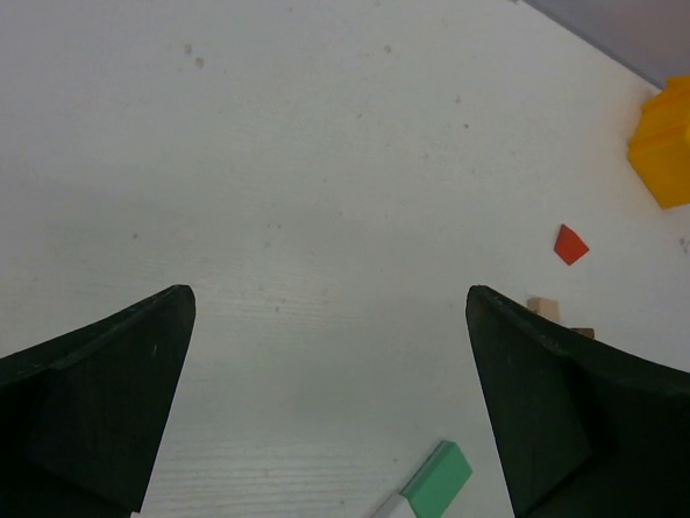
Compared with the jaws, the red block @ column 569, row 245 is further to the right in the image.
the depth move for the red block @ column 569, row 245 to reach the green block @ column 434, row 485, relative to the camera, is closer
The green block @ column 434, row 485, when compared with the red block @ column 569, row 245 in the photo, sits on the left.
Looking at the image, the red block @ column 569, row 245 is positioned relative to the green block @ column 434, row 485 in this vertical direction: up.
